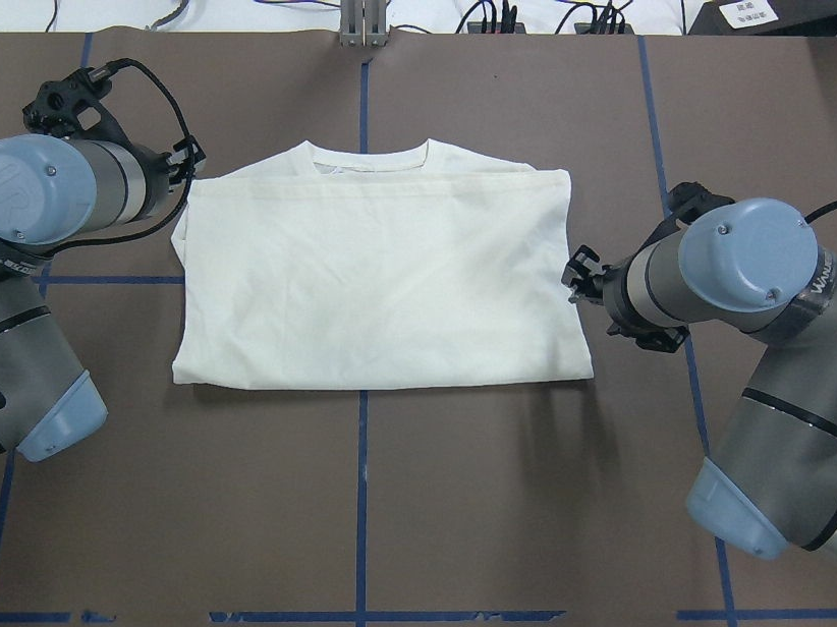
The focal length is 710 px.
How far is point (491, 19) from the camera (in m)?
1.142
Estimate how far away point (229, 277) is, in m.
0.873
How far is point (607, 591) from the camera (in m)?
0.770
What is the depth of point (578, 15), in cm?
118.4
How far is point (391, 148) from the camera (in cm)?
97.4
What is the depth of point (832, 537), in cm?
50.7
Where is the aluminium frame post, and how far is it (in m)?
(363, 22), 0.993 m
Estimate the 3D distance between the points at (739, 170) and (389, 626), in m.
0.754
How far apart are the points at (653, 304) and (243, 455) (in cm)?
47.5
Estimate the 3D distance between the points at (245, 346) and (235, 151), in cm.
31.0
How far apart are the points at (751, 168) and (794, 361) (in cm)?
56.5
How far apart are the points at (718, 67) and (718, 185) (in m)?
0.204
